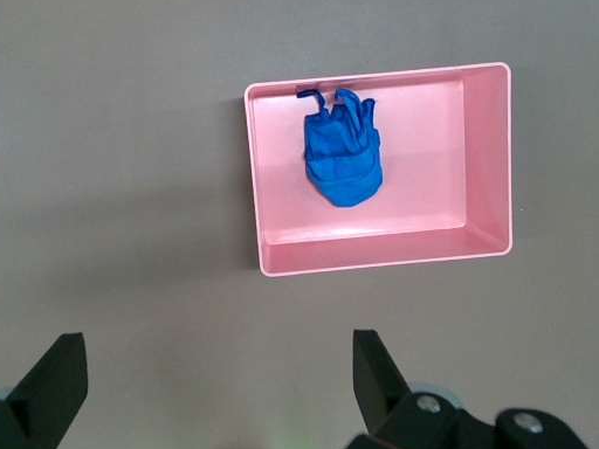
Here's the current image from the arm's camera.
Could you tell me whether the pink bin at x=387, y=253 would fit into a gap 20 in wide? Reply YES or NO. YES
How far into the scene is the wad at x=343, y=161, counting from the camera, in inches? 24.4 in
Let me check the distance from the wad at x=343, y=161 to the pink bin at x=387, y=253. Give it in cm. 13.5 cm
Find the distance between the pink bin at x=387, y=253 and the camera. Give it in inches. 23.7 in
